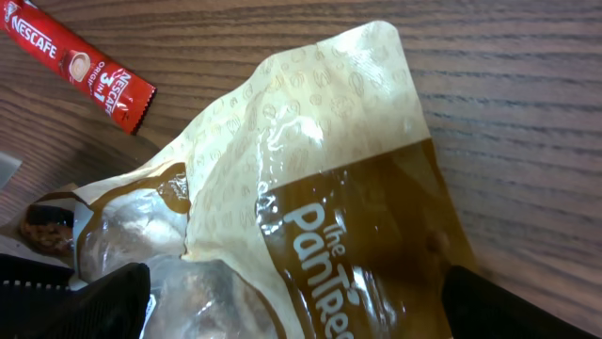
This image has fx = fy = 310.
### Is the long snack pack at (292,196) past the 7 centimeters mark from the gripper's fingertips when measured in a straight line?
No.

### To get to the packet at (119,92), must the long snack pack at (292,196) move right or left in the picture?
left

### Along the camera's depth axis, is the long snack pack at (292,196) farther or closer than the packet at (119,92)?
closer

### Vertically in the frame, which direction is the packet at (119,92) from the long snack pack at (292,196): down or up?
up

